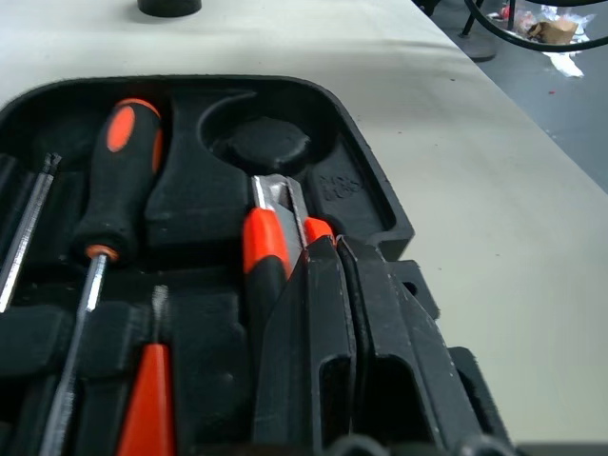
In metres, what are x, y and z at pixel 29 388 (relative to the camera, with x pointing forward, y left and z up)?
(0.088, 0.065, -0.038)

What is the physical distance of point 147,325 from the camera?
10.1 centimetres

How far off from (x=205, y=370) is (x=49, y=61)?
24.1 cm

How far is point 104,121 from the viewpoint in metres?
0.164

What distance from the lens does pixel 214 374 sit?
0.093 m

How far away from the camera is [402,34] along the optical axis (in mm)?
303

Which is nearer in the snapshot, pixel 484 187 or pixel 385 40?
pixel 484 187

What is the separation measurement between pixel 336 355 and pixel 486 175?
0.529 ft

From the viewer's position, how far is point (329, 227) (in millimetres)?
130

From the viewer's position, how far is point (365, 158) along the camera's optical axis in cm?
14.5

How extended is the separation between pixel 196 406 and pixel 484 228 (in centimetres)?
13.3

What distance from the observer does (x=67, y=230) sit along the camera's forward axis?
123 millimetres

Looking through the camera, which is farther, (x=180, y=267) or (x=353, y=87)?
(x=353, y=87)

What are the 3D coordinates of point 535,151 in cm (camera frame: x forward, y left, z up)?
(20.3, -12.6, 4.2)

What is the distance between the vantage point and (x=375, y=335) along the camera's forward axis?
0.060 metres

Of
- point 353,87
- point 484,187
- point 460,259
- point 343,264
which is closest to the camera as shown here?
point 343,264

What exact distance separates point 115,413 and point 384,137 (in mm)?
171

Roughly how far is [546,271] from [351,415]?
0.124m

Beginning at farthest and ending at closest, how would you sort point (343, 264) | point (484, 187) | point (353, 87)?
point (353, 87)
point (484, 187)
point (343, 264)

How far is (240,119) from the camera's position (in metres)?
0.172

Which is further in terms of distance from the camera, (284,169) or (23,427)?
(284,169)

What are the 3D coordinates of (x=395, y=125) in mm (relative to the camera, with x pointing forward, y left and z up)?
(211, -51, 58)

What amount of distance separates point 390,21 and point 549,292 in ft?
0.887
